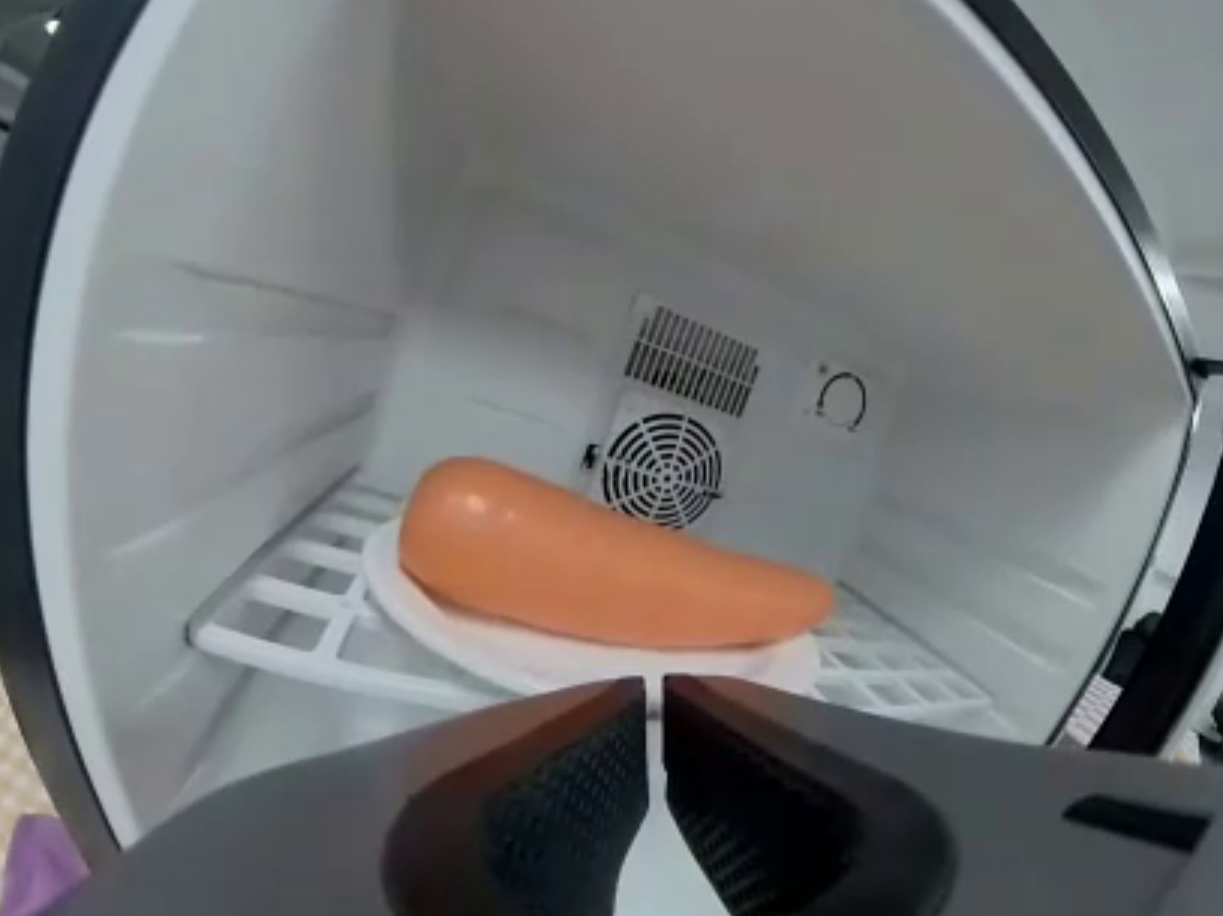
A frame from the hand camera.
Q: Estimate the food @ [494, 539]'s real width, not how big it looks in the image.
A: around 1.5 inches
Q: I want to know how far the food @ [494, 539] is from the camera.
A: around 4.7 inches
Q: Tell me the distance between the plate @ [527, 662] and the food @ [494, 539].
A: around 1.7 inches
